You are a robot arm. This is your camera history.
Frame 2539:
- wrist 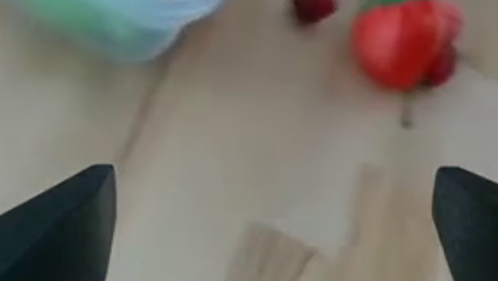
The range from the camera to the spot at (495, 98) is 12.6 inches.
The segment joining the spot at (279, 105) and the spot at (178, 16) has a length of 3.7 inches.
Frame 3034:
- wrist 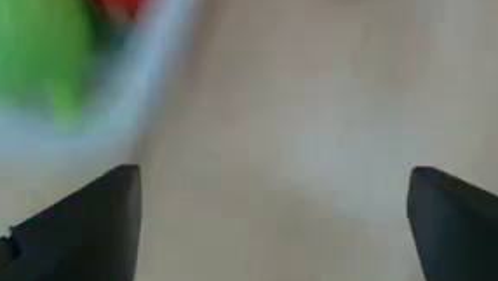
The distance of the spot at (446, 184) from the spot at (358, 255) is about 4.3 inches.
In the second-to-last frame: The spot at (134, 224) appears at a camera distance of 8.8 inches.
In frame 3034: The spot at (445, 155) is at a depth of 8.2 inches.
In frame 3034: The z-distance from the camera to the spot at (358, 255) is 8.0 inches.
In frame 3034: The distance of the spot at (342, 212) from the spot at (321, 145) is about 1.0 inches.
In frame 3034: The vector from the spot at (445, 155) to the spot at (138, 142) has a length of 4.4 inches.
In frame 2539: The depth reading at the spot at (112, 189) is 4.0 inches.
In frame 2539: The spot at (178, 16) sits 7.4 inches from the camera.
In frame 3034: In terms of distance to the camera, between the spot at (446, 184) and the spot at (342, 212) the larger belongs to the spot at (342, 212).
